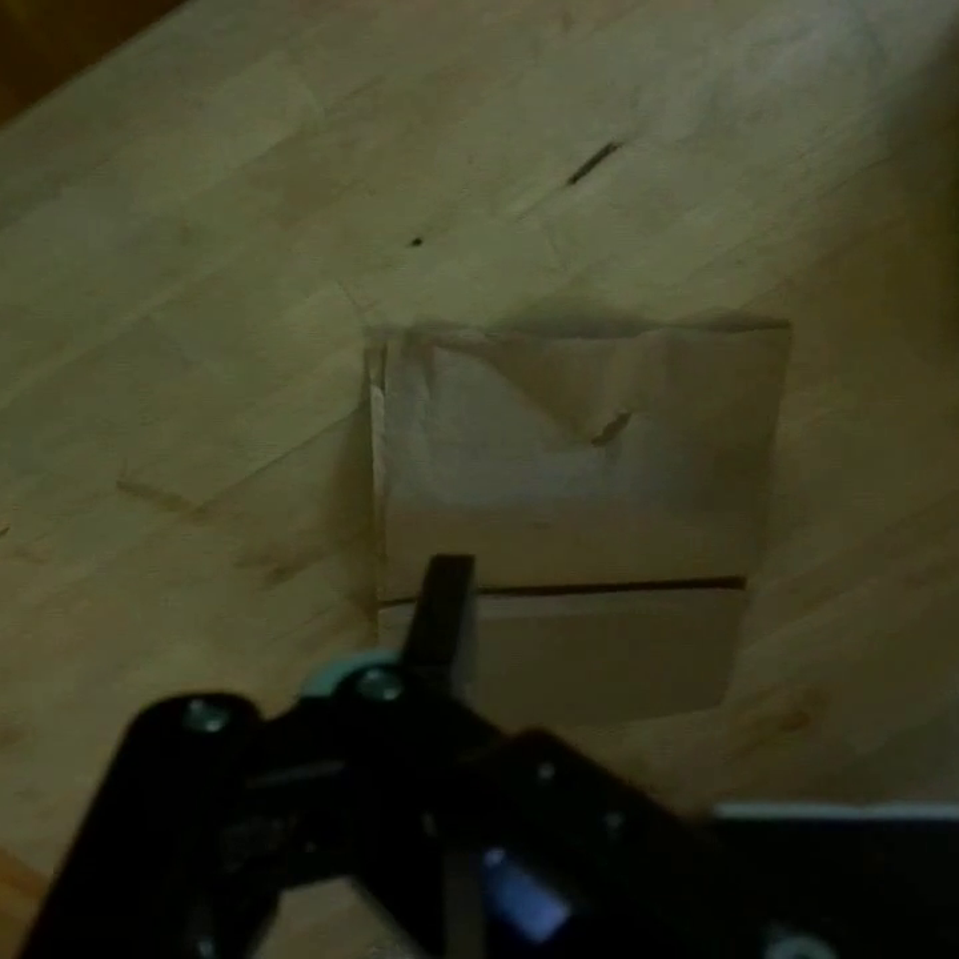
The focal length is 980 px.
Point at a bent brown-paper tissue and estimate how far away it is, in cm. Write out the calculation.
Location: (570, 448)
Edges: (377, 527), (763, 521)
Size in pixels = √((763 − 377)² + (527 − 521)²) = 386 px
True size ≈ 16.7 cm
Distance from the camera = focal length × true size ÷ size in pixels = 980 × 16.7 ÷ 386 = 42.4 cm
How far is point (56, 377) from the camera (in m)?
0.338
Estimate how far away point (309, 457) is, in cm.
37.3
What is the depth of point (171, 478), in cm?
36.7
